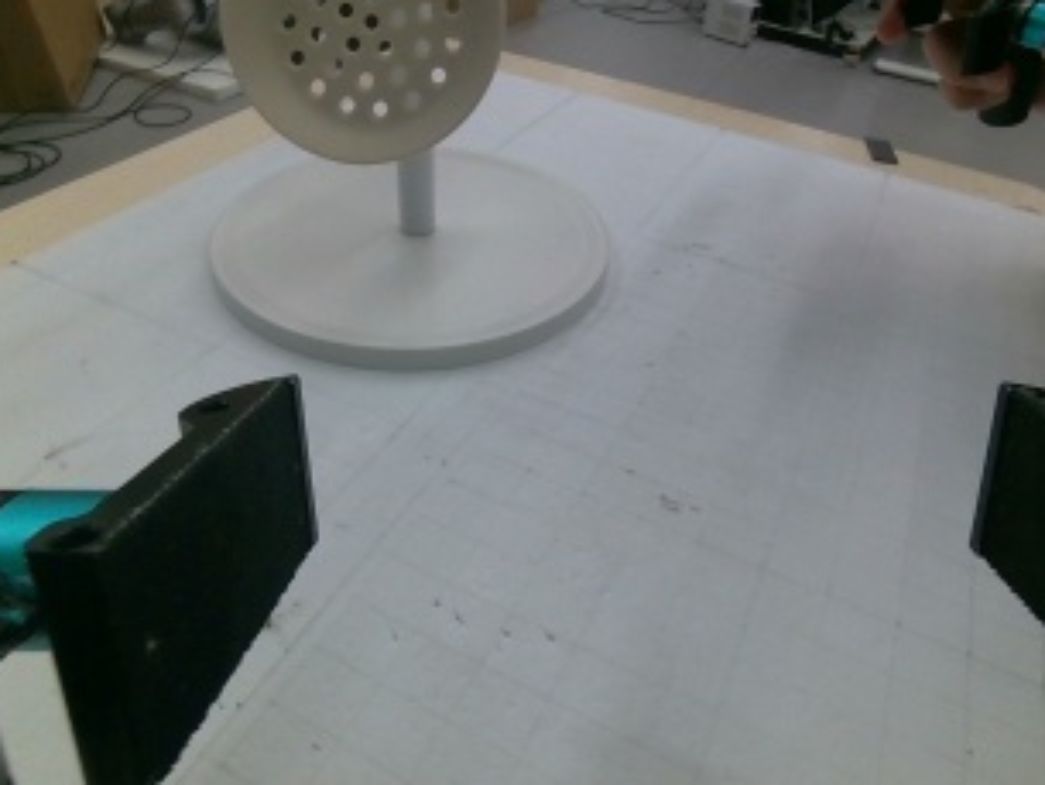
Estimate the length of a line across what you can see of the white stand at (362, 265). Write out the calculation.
True span ≈ 20.0 cm
Opposite edges: (216, 277), (608, 247)
Span in the image = √((608 - 216)² + (277 - 247)²) = 393 px
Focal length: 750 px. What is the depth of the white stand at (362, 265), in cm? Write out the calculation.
Depth = focal length · true span / span in the image = 750 · 20.0 / 393 = 38.2 cm
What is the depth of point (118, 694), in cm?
6.0
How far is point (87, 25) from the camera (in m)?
2.11
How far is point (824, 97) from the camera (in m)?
2.52
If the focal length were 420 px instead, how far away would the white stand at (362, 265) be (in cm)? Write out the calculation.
Depth = focal length · true span / span in the image = 420 · 20.0 / 393 = 21.4 cm
